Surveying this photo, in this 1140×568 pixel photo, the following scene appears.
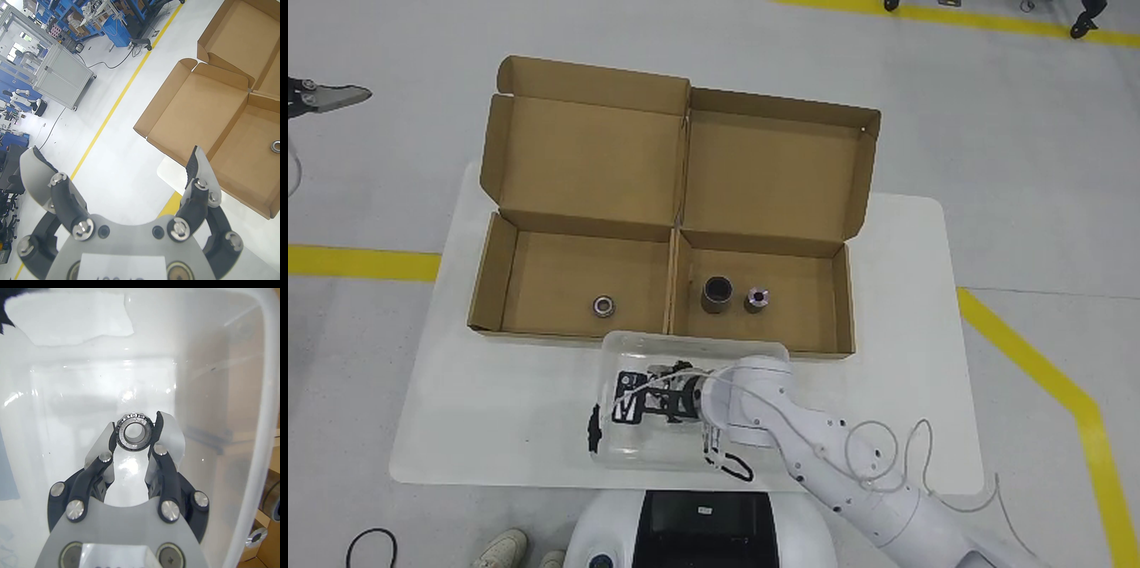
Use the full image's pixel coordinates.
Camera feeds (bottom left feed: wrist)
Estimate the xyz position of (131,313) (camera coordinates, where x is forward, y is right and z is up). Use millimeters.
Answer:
(129, -9, 127)

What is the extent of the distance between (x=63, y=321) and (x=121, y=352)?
2.75 inches

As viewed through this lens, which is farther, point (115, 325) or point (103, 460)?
point (115, 325)

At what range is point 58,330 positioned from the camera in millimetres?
121

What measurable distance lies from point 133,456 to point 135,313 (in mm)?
168

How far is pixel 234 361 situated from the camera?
82mm

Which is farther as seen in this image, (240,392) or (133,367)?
(133,367)

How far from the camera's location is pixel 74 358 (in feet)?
0.43

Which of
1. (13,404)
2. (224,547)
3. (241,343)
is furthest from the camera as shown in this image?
(13,404)

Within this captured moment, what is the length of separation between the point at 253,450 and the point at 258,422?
1.7 cm

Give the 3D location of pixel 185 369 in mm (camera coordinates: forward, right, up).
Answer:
(137, 49, 63)

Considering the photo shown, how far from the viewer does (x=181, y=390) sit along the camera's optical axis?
0.15m

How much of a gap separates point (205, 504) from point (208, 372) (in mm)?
97

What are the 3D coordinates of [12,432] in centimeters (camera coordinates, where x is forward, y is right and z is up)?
(13.4, -15.4, -0.5)

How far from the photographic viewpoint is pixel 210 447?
0.376ft

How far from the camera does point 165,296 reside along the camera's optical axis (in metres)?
0.13

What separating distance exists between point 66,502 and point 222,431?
0.11 metres

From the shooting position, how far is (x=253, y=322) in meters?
0.07

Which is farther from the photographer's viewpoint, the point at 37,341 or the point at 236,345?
the point at 37,341

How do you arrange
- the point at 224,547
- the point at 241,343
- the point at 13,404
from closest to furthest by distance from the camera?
1. the point at 241,343
2. the point at 224,547
3. the point at 13,404

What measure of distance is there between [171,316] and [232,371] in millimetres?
106

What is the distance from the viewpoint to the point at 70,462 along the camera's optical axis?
15.4 centimetres

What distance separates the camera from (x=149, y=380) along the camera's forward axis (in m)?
0.15
